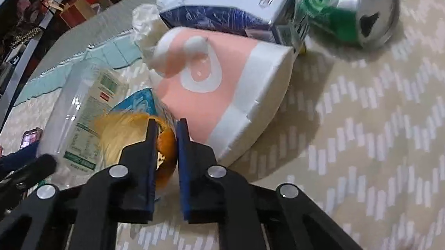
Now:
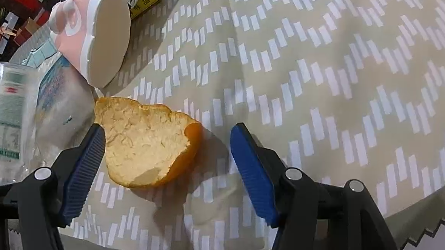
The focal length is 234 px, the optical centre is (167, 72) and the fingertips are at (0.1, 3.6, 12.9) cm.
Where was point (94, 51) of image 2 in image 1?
[242, 138]
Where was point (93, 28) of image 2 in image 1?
[254, 108]
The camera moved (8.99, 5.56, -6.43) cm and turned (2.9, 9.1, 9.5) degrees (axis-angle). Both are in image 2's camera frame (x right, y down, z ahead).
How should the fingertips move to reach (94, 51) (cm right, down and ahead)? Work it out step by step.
In image 1: (242, 138)
Lens distortion: small
With the camera's turn undone = (242, 138) rotated by (-2.9, -9.1, -9.5) degrees = (214, 138)
Parallax in x = 214 - 94 = 120 px
Pixels from centre = 214 - 167 = 47 px
Depth = (focal length × move right - pixels from centre × move ahead) / parallax = (234 × 8.99 - 47 × (-6.43)) / 120 = (2103.66 - (-302.21)) / 120 = 2405.87 / 120 = 20.0 cm
Right of the camera ≈ -6.4 cm
Down from the camera ≈ -1.9 cm
Offset = (right, down, depth) - fingertips = (-6.4, -1.9, 20.0) - (0.1, 3.6, 12.9) = (-6.5, -5.5, 7.1) cm
Would the fingertips close on that exact spot? no
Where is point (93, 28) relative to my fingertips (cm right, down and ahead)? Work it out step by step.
In image 1: (254, 108)
Lens distortion: small
With the camera's turn undone = (254, 108) rotated by (-2.9, -9.1, -9.5) degrees = (220, 107)
Parallax in x = 220 - 93 = 127 px
Pixels from centre = 220 - 167 = 53 px
Depth = (focal length × move right - pixels from centre × move ahead) / parallax = (234 × 8.99 - 53 × (-6.43)) / 127 = (2103.66 - (-340.79)) / 127 = 2444.45 / 127 = 19.2 cm
Right of the camera ≈ -6.3 cm
Down from the camera ≈ -3.8 cm
Offset = (right, down, depth) - fingertips = (-6.3, -3.8, 19.2) - (0.1, 3.6, 12.9) = (-6.4, -7.4, 6.3) cm
Would the fingertips close on that exact spot? no
